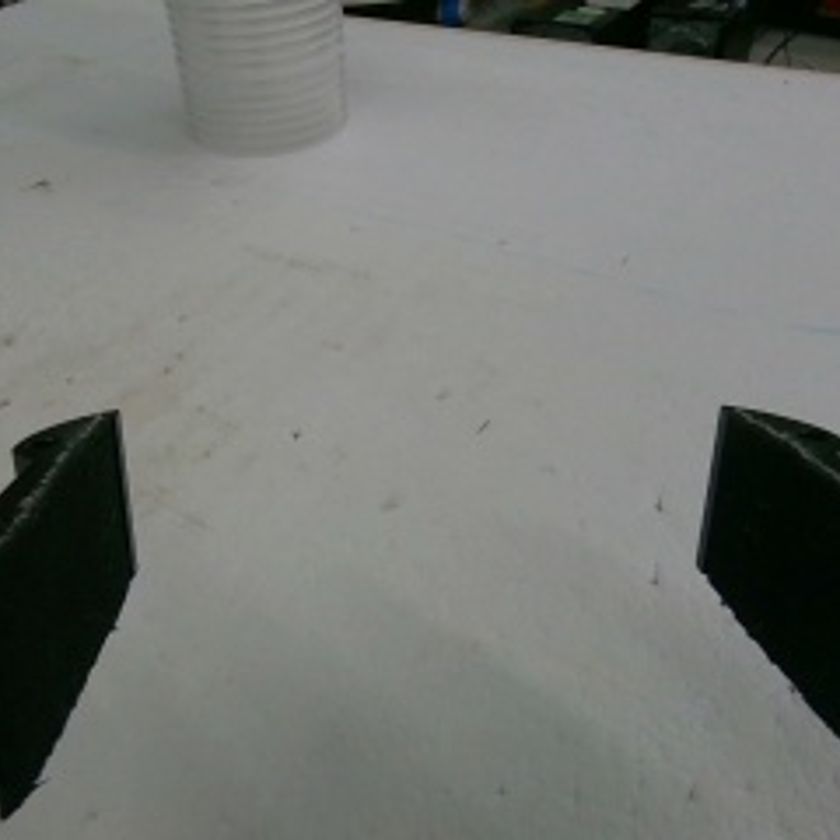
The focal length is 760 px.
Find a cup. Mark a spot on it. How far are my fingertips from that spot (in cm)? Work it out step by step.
Where the fingertips would meet: pixel (395, 463), depth ~ 11.2 cm
Cup: pixel (257, 43), depth ~ 28.4 cm
Ahead = object depth - fingertip depth = 28.4 - 11.2 = 17.2 cm
Right of the fingertips ~ -3.8 cm
Down from the fingertips ~ -14.7 cm
Distance = sqrt(ahead**2 + right**2 + down**2) = sqrt(17.2**2 + (-3.8)**2 + (-14.7)**2) = 22.9 cm
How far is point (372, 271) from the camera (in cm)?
23.6
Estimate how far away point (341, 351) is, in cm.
20.6
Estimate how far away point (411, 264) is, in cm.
23.6
